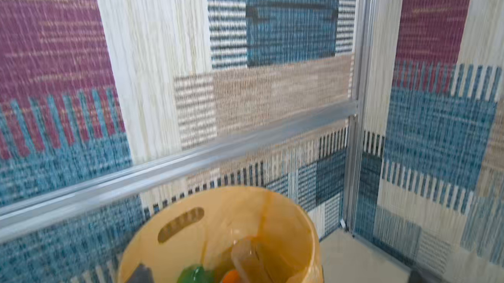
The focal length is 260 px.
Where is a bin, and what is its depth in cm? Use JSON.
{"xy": [191, 234], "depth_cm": 47.0}
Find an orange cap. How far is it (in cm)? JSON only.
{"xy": [232, 279], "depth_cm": 44.4}
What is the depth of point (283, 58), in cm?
51.3
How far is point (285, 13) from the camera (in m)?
0.485
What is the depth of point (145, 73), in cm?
35.8
